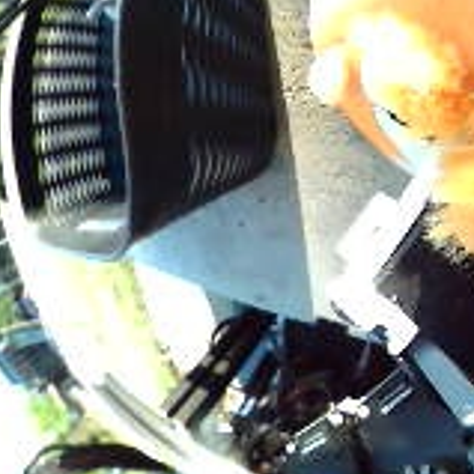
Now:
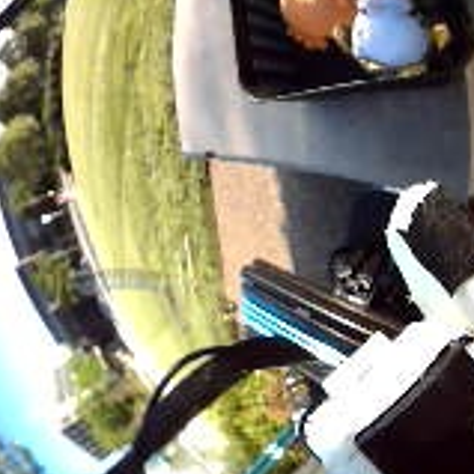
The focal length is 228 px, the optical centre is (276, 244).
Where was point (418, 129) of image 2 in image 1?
[239, 236]
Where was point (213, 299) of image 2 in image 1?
[148, 340]
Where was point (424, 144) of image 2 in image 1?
[249, 255]
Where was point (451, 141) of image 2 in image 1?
[282, 253]
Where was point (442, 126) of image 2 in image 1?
[268, 233]
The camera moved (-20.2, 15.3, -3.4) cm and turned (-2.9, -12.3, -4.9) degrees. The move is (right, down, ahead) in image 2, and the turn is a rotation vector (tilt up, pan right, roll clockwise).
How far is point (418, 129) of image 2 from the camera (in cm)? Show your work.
In image 1: (239, 236)
Lens distortion: too large to triangulate
Estimated depth: about 28.9 cm
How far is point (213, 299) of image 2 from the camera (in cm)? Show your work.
In image 1: (148, 340)
Lens distortion: too large to triangulate
Estimated depth: about 221.6 cm
